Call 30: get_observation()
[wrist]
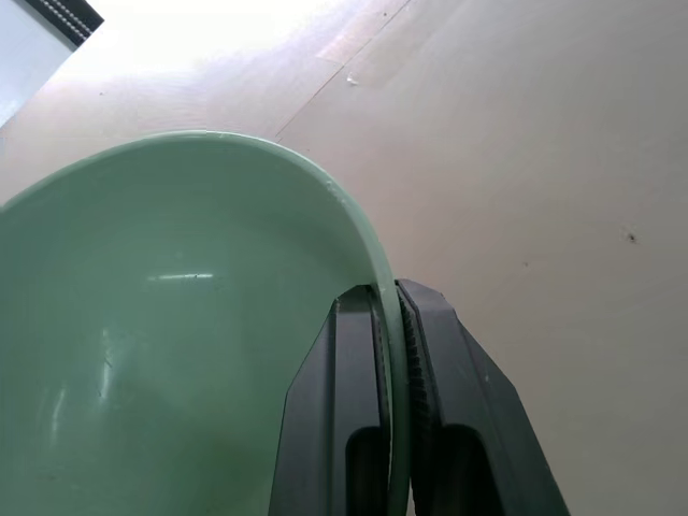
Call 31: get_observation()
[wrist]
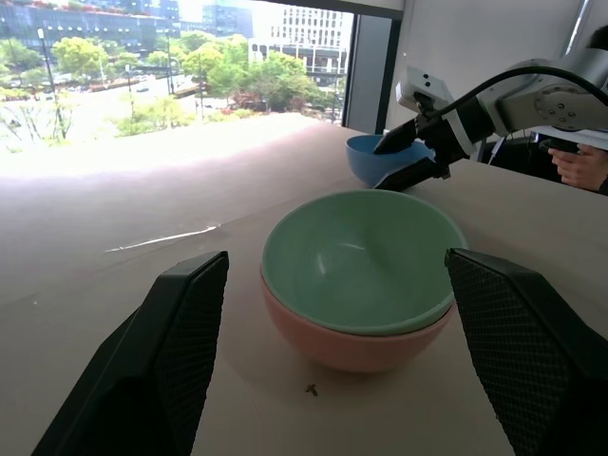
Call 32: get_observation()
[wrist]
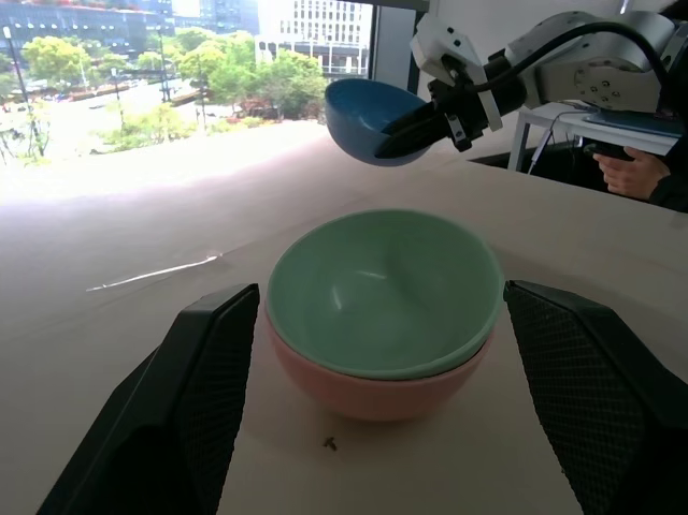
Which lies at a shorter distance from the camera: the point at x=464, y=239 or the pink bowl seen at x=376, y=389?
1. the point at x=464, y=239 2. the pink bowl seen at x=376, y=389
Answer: 2. the pink bowl seen at x=376, y=389
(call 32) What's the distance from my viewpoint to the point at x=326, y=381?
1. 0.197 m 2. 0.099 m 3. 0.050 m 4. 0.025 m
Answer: 1. 0.197 m
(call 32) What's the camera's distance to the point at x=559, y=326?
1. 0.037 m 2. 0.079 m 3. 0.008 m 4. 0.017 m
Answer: 2. 0.079 m
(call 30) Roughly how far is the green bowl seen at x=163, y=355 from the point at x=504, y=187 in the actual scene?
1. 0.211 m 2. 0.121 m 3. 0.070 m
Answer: 2. 0.121 m
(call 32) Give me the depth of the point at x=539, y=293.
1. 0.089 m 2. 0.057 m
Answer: 1. 0.089 m
